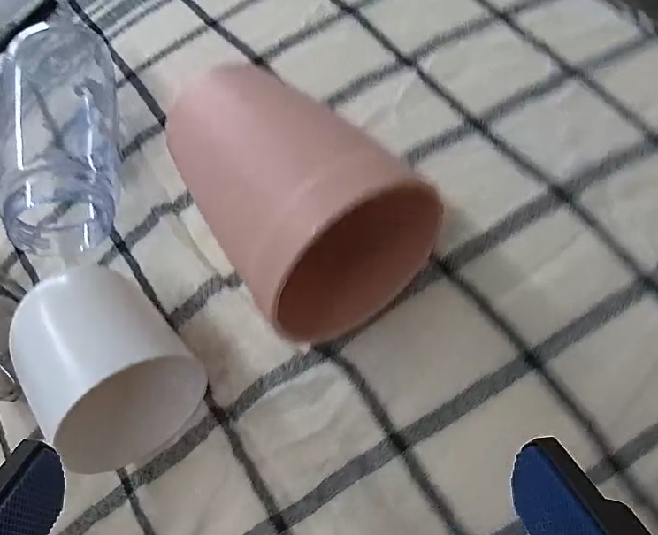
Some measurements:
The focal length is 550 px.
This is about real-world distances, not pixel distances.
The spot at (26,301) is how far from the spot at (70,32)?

0.162m.

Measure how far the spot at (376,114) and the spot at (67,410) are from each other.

0.188m.

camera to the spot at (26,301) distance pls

0.192m.

